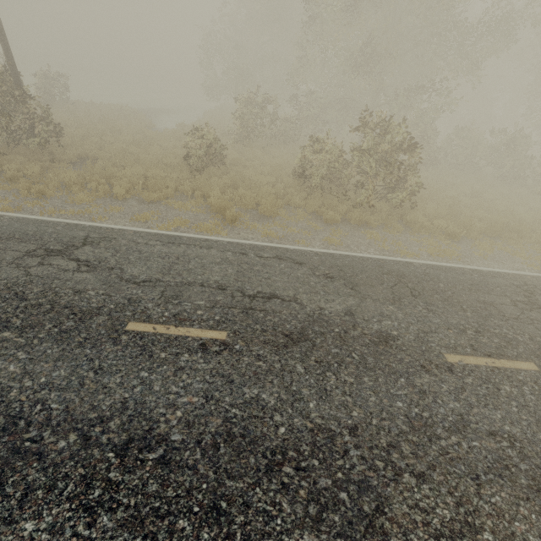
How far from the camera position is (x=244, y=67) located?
26.1 meters

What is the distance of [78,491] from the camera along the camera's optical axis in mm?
2982

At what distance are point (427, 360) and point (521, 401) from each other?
4.84 feet

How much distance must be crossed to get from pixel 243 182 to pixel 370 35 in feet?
35.7

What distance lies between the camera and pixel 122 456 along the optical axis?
3.28m

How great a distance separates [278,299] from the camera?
5832 mm

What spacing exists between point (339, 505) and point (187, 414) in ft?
7.09

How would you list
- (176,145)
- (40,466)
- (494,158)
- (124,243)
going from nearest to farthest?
(40,466) → (124,243) → (176,145) → (494,158)

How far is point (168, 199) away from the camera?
1011cm

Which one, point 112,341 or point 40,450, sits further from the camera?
point 112,341

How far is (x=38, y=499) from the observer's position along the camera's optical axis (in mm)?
2898

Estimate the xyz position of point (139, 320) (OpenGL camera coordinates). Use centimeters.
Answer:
(-239, -92, -493)

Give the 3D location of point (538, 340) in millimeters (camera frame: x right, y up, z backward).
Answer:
(5659, -1470, -5703)

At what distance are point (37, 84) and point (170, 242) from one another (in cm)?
2548

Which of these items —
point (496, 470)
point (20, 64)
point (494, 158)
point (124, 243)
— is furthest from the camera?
point (20, 64)

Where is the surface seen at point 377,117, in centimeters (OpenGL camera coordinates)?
(399, 569, -1009)

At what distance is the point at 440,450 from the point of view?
3725 millimetres

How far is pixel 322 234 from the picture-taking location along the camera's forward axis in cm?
916

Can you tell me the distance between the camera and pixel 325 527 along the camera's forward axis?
2.97 metres

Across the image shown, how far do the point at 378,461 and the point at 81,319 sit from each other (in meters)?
5.18

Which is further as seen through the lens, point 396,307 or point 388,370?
point 396,307

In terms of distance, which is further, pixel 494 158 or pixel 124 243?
pixel 494 158
